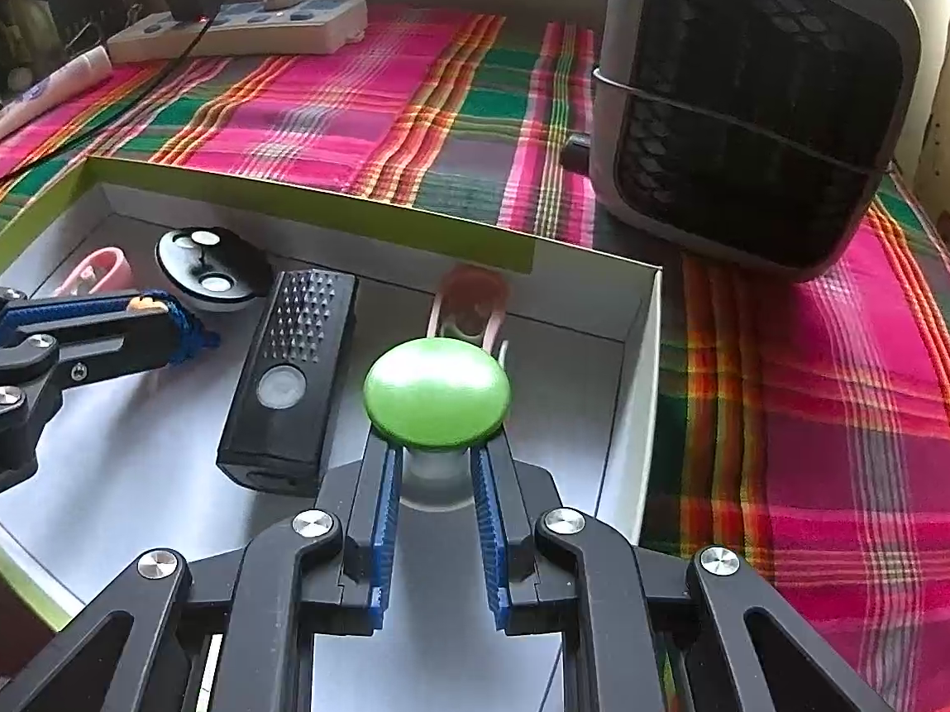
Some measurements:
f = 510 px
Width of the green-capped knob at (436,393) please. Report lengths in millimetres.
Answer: About 32 mm.
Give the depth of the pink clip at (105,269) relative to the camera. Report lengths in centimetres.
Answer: I'd estimate 17.0 cm.
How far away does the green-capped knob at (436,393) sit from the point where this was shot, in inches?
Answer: Somewhere near 4.3 in.
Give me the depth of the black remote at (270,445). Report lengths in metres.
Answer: It's about 0.115 m away.
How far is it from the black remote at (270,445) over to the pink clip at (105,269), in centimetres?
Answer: They're about 11.4 cm apart.
